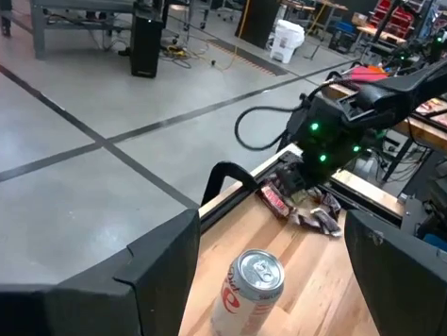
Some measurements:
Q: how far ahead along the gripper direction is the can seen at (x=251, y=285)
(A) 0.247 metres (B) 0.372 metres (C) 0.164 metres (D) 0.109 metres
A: C
